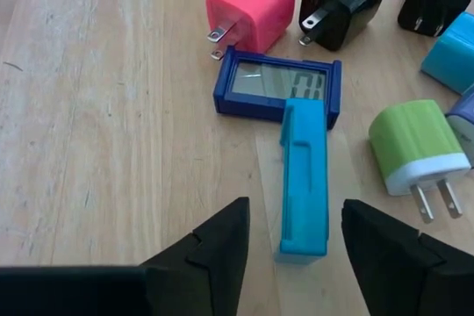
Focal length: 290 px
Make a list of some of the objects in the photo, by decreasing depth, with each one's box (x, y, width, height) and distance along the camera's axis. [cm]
- dark blue digital clock: [213, 47, 128, 82], 14.5 cm
- pink usb charger: [206, 0, 89, 60], 14.1 cm
- green usb charger: [369, 100, 101, 123], 11.4 cm
- blue usb charger: [276, 99, 52, 165], 9.4 cm

